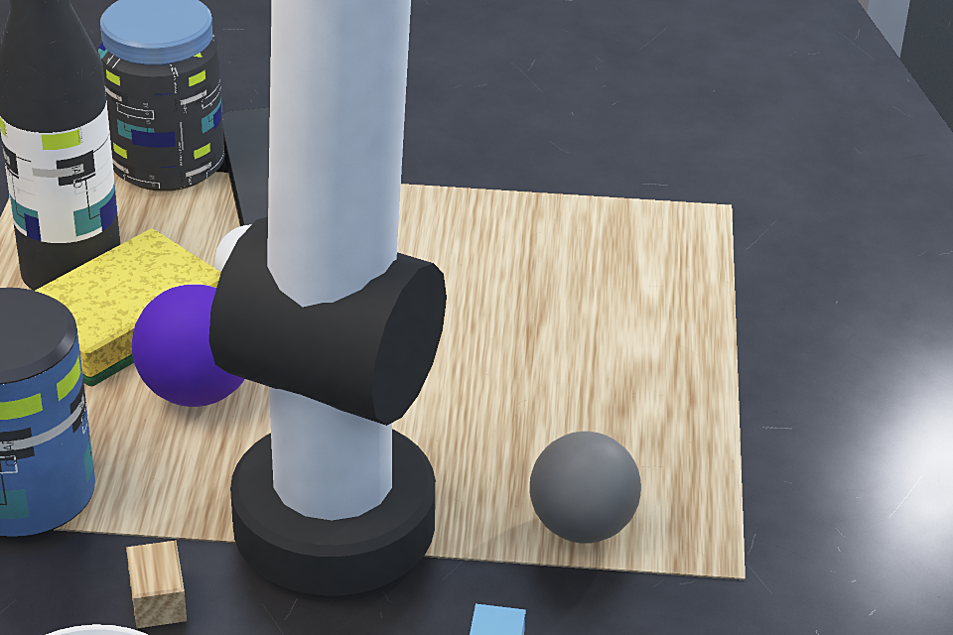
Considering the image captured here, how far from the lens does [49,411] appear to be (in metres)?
1.011

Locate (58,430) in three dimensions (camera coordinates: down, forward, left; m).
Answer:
(0.055, 1.022, 0.206)

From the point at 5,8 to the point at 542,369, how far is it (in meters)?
0.540

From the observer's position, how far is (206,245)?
1.256 metres

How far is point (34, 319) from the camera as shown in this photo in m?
1.019

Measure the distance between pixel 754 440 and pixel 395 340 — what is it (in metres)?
0.268

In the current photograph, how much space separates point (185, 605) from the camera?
3.302 feet

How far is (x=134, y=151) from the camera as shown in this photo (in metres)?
1.278

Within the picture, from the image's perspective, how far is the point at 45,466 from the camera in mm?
1029

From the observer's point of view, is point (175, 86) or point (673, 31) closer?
point (175, 86)

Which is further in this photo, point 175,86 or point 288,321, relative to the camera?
point 175,86

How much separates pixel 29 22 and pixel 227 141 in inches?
9.30

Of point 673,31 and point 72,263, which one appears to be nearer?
point 72,263

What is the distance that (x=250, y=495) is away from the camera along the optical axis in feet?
3.392

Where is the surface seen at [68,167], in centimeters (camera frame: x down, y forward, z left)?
(-8.4, 115.7, 22.7)

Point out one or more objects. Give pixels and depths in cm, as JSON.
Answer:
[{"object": "block", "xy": [156, 583], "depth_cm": 100.2}, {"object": "jar", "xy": [162, 92], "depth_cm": 124.8}]

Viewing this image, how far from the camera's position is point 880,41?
146.9cm

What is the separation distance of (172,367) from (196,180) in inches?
8.99
